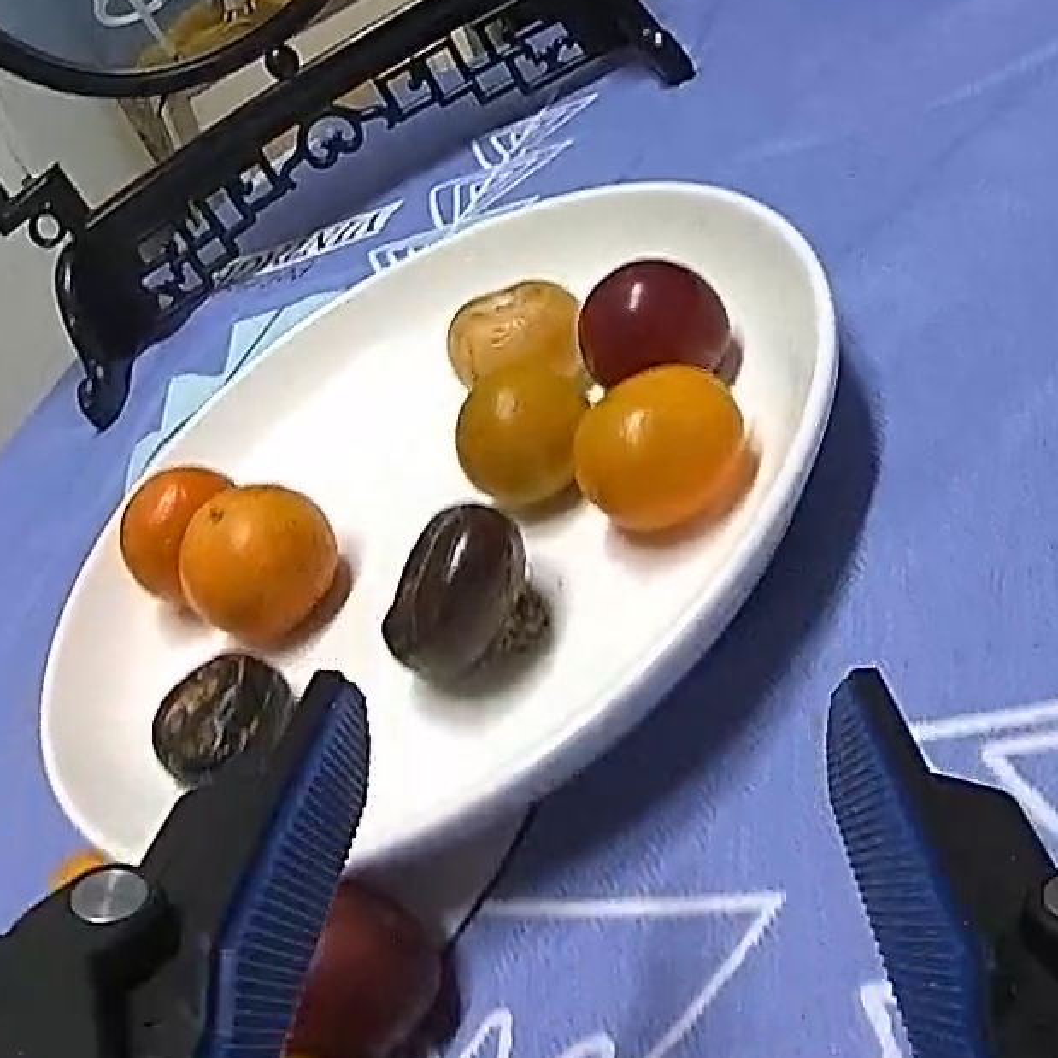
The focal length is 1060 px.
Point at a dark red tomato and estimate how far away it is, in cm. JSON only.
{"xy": [646, 317], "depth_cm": 27.3}
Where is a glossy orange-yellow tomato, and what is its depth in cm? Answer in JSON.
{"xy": [665, 440], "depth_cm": 23.7}
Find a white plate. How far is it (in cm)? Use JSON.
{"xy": [342, 416], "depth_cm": 37.8}
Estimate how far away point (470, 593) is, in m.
0.231
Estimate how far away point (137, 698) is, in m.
0.296
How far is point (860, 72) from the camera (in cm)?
43.3
